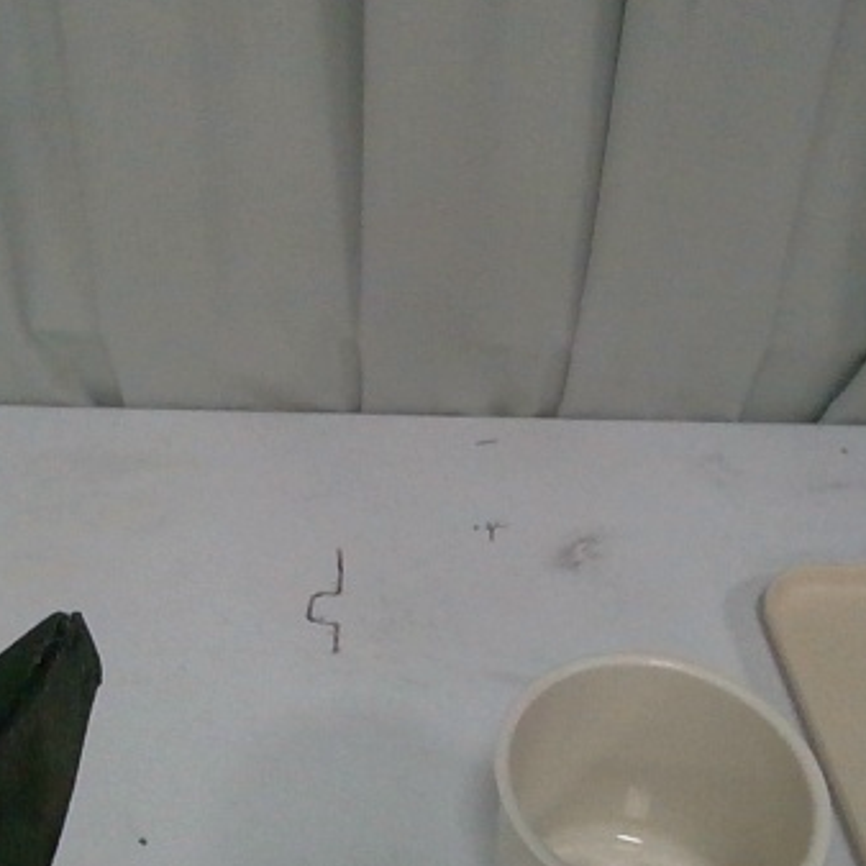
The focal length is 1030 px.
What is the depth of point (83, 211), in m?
0.538
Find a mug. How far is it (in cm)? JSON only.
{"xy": [654, 839], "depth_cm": 37.8}
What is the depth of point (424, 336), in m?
0.582
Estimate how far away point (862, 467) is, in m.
0.594
